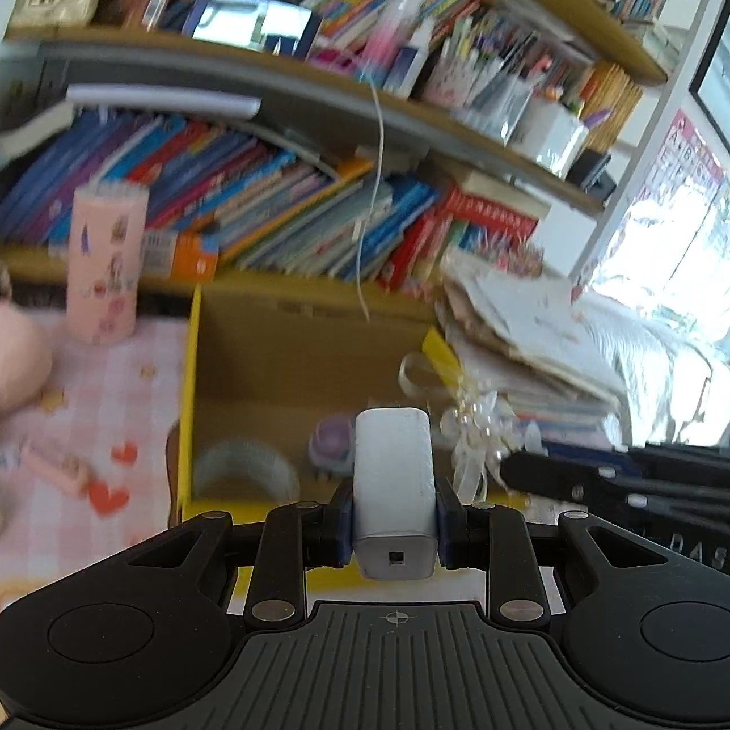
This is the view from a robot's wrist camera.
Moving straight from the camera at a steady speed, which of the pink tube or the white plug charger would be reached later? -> the pink tube
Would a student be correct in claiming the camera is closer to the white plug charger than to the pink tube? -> yes
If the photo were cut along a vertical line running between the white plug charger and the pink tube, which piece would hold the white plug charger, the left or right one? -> right
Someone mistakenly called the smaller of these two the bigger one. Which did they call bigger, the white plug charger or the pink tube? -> the white plug charger
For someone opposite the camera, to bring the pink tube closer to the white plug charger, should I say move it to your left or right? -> left
